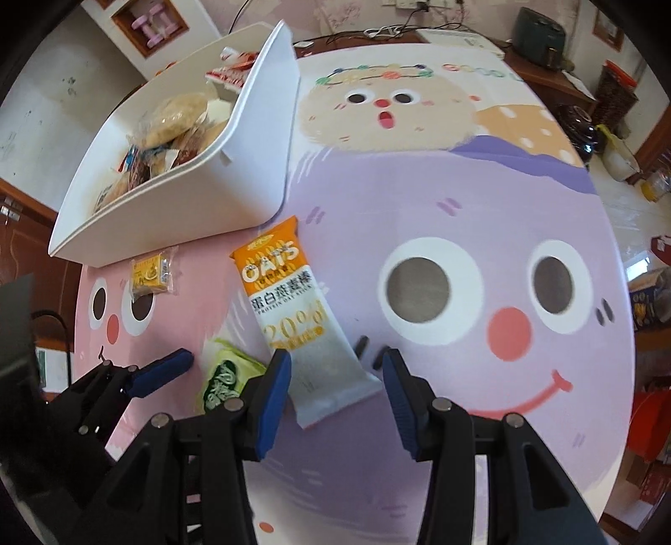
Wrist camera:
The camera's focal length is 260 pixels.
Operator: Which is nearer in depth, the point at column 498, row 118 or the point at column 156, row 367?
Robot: It looks like the point at column 156, row 367 is nearer.
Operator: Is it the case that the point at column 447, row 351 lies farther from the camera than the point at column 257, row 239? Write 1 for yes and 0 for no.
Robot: 0
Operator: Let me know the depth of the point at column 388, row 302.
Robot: It's 15.0 centimeters away.
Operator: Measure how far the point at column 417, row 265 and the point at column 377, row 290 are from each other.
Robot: I'd say 3.0 centimeters.
